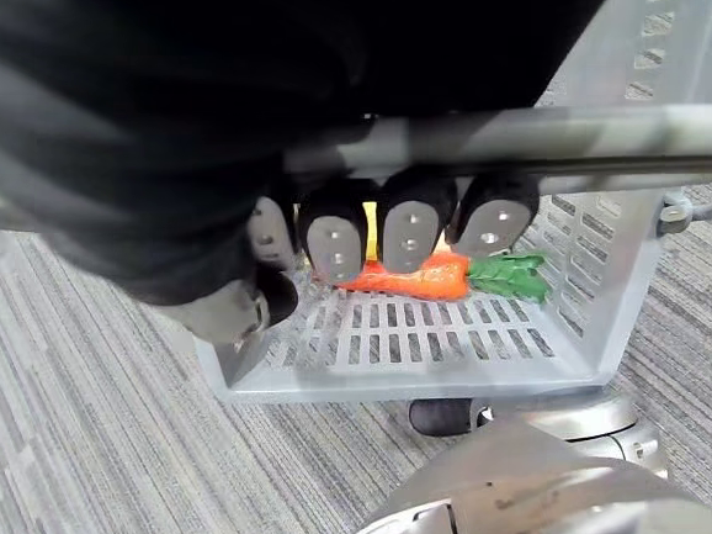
**Tell me the distance between the floor at pixel <79, 385> and the basket at pixel <627, 273>. Roughly is fine.**
897 mm

**I want to know how far pixel <286, 223> is from pixel <343, 265>. Roughly is fine.**
19 mm

**Can you tell how far the basket at pixel <627, 273> is from the camera? Roughly is fine.**
235 mm

**What's the depth of pixel <499, 199> in this frame? Roughly is fine.**
85 mm

**What's the distance to the floor at pixel <79, 385> from the camera position? Roughly is fine.**
714 mm

**Pixel <26, 332> closer than pixel <173, 255>? (yes/no)**
no

**distance camera pixel <343, 265>
Roughly is fine.**
97 mm

**Which one is closer to the lens, pixel <605, 496> or pixel <286, 223>, in this image?**
pixel <286, 223>

